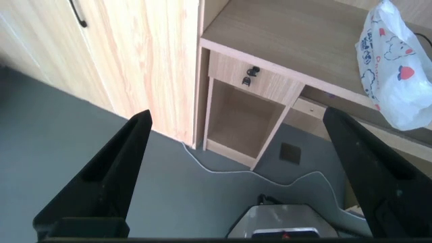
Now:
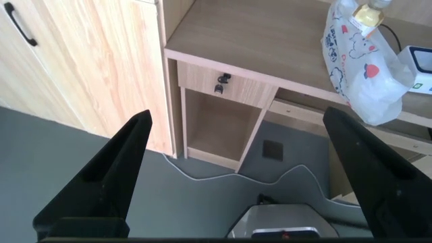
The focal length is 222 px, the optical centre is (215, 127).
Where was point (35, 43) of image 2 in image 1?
[85, 25]
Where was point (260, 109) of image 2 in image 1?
[284, 106]
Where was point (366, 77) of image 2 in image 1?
[399, 79]
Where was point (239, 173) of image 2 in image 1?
[254, 171]
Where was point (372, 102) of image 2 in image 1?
[402, 105]
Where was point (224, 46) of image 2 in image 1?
[257, 41]
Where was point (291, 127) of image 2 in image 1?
[312, 134]
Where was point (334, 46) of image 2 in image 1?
[369, 49]
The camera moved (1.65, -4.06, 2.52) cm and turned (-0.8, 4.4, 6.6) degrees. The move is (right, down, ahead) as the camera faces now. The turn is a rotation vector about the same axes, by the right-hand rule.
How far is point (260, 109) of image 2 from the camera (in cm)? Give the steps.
Same point in image 1: (284, 106)
Lens distortion: small
Without the rotation = (284, 106) rotated by (0.8, -4.4, -6.6) degrees = (263, 97)
Parallax in y = 97 − 109 = -12 px
Pixels from centre = 97 − 127 = -30 px
Depth = (focal length × move down − pixels from centre × move ahead) / parallax = (222 × (-4.06) − (-30) × 2.52) / (-12) = (-901.32 − (-75.6)) / (-12) = -825.72 / (-12) = 68.8 cm
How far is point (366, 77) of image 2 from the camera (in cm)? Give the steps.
Same point in image 1: (399, 79)
Lens distortion: small
Without the rotation = (399, 79) rotated by (0.8, -4.4, -6.6) degrees = (366, 60)
Parallax in y = 60 − 77 = -17 px
Pixels from centre = 60 − 127 = -67 px
Depth = (focal length × move down − pixels from centre × move ahead) / parallax = (222 × (-4.06) − (-67) × 2.52) / (-17) = (-901.32 − (-168.84)) / (-17) = -732.48 / (-17) = 43.1 cm
